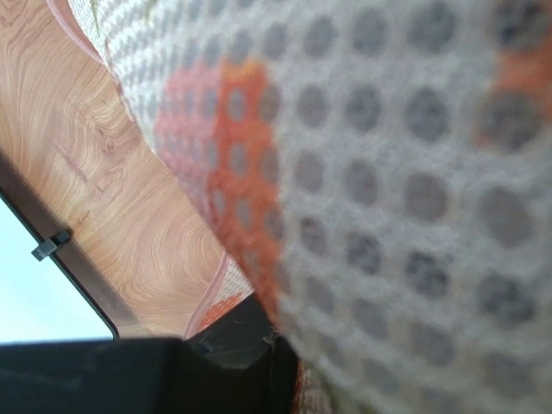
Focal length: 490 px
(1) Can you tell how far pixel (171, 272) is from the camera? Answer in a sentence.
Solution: Seen from the camera, pixel (171, 272) lies at a depth of 39.3 cm.
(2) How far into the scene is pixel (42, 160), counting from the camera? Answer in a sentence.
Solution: Measured from the camera, pixel (42, 160) is 45.4 cm away.
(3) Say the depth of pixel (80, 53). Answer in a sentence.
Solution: Looking through the camera, pixel (80, 53) is about 28.0 cm away.
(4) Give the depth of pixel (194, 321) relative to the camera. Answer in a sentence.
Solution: The distance between the camera and pixel (194, 321) comes out to 42.5 cm.
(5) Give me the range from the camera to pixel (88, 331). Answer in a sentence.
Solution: The distance between the camera and pixel (88, 331) comes out to 56.0 cm.
